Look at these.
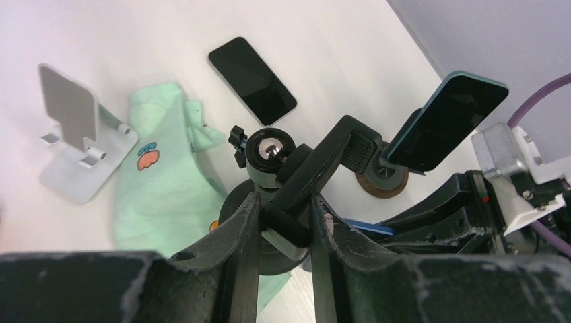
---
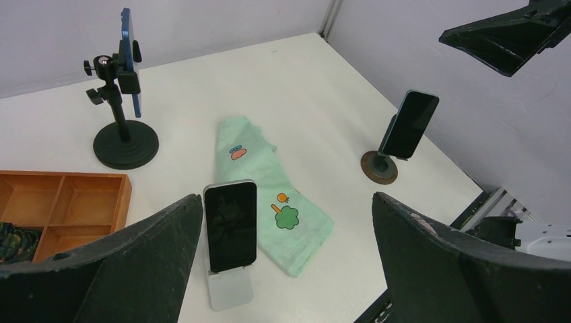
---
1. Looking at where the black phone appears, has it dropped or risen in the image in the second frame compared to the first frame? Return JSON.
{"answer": "dropped"}
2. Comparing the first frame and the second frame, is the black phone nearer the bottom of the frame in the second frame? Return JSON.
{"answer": "yes"}
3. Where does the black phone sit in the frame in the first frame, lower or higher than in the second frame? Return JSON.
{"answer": "higher"}
